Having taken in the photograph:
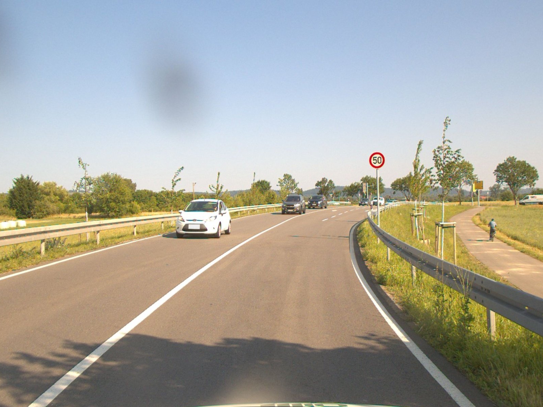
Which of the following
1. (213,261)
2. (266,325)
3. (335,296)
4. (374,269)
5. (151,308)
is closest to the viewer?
(266,325)

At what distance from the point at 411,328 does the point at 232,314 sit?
2.32 meters

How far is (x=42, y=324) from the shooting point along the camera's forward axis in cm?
662

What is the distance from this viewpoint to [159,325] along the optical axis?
6.66 meters

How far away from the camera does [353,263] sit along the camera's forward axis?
13266mm

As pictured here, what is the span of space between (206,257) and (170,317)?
23.3ft

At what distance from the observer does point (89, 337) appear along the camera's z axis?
5.97m

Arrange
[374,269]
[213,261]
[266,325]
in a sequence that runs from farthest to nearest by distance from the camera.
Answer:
1. [213,261]
2. [374,269]
3. [266,325]

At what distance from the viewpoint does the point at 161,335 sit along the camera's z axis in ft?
20.0

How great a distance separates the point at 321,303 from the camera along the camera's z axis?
8.20 metres

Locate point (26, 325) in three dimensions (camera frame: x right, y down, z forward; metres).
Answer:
(-2.86, 1.36, 6.42)

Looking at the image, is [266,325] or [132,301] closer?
[266,325]

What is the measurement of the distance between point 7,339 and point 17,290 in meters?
3.38

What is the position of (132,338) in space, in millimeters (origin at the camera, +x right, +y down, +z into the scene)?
(-1514, 1408, 5995)

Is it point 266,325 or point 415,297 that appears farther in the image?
point 415,297

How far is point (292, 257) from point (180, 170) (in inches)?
1077

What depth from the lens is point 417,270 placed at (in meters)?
9.97

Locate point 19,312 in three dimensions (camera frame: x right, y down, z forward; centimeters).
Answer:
(-332, 137, 725)

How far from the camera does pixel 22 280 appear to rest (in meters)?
9.88

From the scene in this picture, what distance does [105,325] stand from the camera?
6.56 meters

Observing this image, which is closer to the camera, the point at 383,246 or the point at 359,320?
the point at 359,320

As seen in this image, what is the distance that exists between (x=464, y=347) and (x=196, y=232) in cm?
1669

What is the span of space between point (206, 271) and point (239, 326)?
4.91 metres
